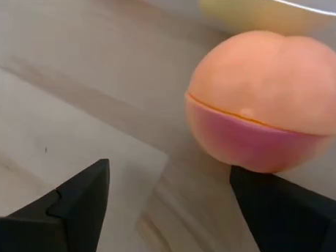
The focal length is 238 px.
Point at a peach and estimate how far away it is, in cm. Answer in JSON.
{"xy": [269, 100], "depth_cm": 7.0}
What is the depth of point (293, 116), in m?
0.07
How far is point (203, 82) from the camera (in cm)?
7.9
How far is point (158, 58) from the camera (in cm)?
12.4
